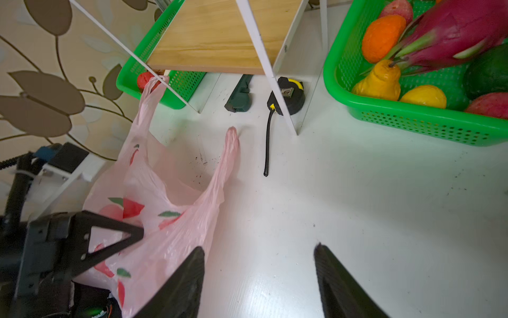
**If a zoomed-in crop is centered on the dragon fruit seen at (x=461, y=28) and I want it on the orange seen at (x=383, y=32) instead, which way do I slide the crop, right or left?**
left

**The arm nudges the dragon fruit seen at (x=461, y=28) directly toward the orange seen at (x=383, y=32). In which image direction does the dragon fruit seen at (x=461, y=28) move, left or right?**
left

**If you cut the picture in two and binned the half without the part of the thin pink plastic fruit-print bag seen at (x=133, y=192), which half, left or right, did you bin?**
right

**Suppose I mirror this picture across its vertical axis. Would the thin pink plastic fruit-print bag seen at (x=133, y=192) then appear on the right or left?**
right

